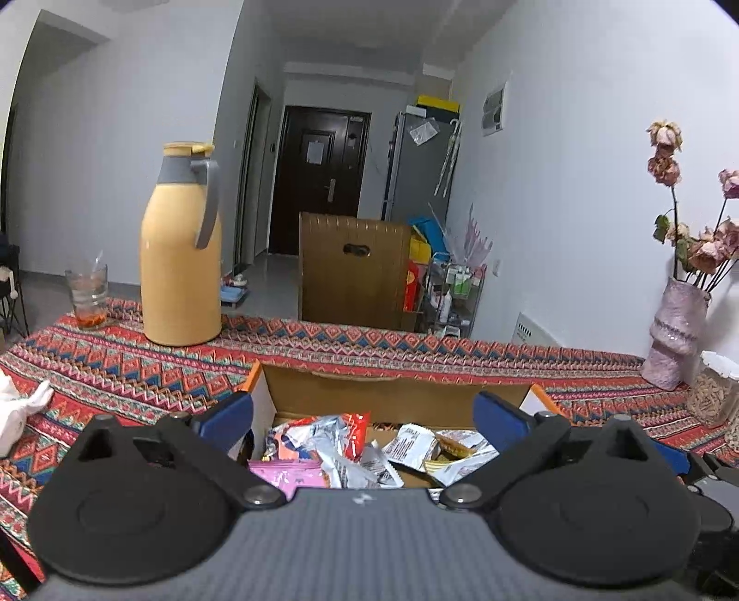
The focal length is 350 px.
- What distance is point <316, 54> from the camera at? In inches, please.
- About 132.9 in.
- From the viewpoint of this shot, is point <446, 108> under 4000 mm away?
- Yes.
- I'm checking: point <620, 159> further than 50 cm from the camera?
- Yes.
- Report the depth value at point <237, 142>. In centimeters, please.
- About 275.2 cm.
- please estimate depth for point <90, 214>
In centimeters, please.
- About 227.7 cm.
